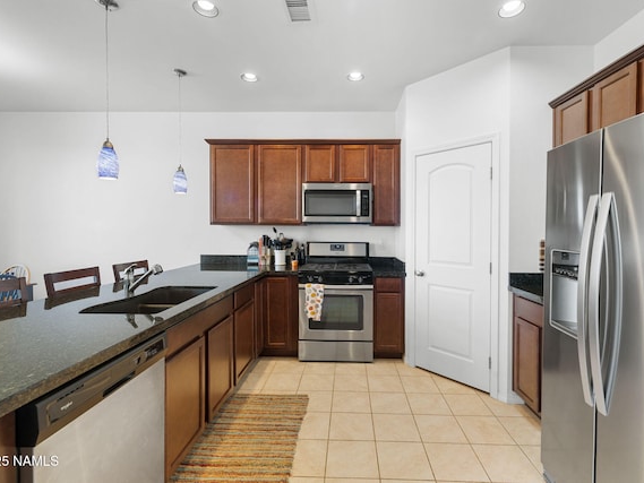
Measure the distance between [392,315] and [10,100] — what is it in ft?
16.1

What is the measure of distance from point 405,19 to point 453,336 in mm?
2498

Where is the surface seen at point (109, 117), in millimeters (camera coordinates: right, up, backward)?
(-2629, 1541, -3917)

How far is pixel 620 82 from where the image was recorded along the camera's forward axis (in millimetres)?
1520

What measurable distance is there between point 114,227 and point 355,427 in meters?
3.66

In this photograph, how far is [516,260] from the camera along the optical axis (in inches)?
93.1

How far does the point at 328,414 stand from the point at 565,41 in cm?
327

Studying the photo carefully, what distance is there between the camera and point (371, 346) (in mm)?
3103

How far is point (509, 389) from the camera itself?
2362 mm

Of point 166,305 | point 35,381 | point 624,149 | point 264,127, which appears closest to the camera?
point 35,381

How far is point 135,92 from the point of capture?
3352 mm

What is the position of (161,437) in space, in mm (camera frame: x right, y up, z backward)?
(-722, -883, -1420)

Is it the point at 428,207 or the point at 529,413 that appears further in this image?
the point at 428,207

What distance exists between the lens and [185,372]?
1645 millimetres

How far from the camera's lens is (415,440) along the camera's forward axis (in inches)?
76.4

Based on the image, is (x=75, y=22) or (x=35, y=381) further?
(x=75, y=22)

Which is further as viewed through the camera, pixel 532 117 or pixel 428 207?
pixel 428 207

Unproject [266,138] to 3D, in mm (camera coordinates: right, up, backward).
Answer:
(-665, 1244, -3776)

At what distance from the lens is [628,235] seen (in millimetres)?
1073

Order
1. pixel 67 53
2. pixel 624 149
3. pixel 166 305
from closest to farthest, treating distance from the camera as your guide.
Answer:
1. pixel 624 149
2. pixel 166 305
3. pixel 67 53

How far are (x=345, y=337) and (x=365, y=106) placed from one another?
103 inches

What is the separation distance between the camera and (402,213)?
337 cm

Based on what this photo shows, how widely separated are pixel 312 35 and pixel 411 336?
107 inches
